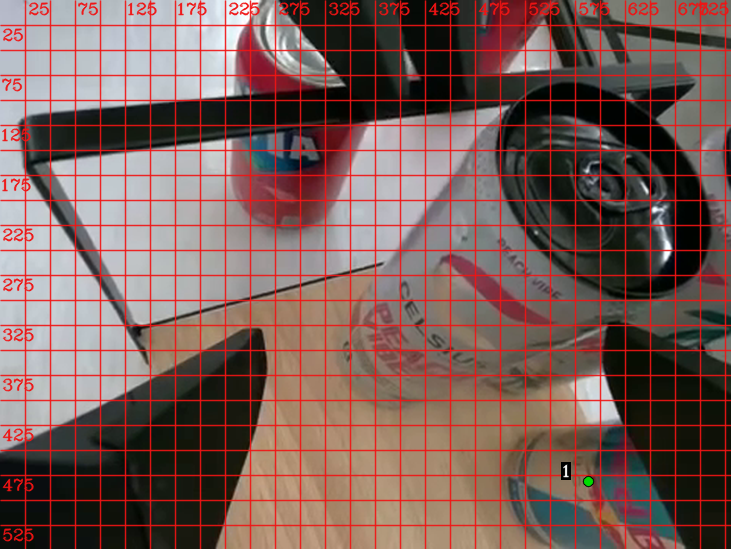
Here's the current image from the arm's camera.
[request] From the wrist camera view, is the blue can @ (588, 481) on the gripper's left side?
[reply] No.
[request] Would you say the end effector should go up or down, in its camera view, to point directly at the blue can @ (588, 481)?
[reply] In the picture, down.
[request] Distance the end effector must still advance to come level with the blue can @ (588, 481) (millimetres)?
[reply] Approx. 55 millimeters.
